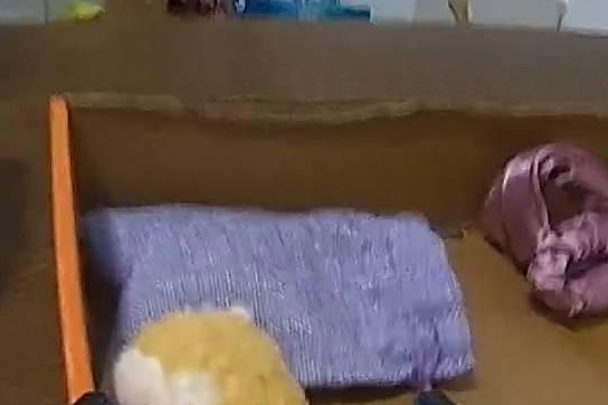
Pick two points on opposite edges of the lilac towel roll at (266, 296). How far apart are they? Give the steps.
Actual span ~ 12.5 cm
Opposite edges: (119, 293), (462, 302)
Span in the image = sqrt((462 - 119)**2 + (302 - 293)**2) = 343 px
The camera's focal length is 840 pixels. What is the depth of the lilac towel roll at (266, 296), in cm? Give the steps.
Distance = focal length * actual span / span in the image = 840 * 12.5 / 343 = 30.6 cm
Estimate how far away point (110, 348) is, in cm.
26.2
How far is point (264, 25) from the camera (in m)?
0.549
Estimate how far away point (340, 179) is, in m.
0.351
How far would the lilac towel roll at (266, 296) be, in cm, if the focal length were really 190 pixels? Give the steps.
Distance = focal length * actual span / span in the image = 190 * 12.5 / 343 = 6.9 cm
